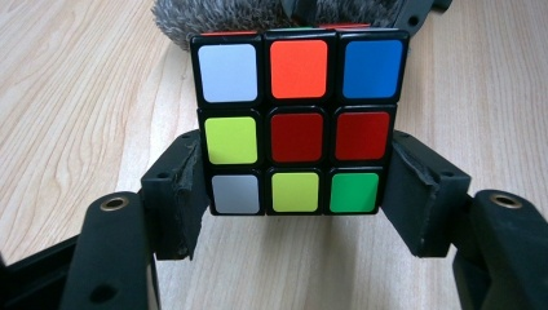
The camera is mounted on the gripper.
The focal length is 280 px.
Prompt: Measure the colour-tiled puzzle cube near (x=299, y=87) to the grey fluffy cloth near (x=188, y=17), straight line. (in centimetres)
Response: approx. 10.5cm

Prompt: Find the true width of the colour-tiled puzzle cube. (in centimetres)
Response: approx. 5.7cm

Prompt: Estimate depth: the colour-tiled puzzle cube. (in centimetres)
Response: approx. 7.8cm

